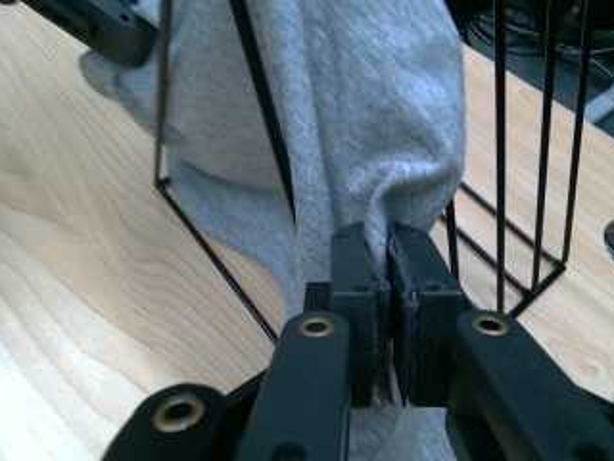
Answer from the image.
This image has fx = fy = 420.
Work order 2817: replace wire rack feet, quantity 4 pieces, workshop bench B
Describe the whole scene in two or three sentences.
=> A black robotic gripper is pinching a piece of heathered grey fabric above a light wood-grain surface. Thin black wires form a rack around the fabric, and part of another black mechanical device is visible at the upper left. Some cables can be seen in the dark background at the upper right.
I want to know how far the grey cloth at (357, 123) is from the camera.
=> Roughly 11.9 cm
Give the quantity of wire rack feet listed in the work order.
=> 4 pieces
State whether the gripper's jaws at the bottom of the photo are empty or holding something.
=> Holding something
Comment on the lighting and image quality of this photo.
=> The scene is evenly lit and clear enough to make out, though the image is slightly soft and grainy.
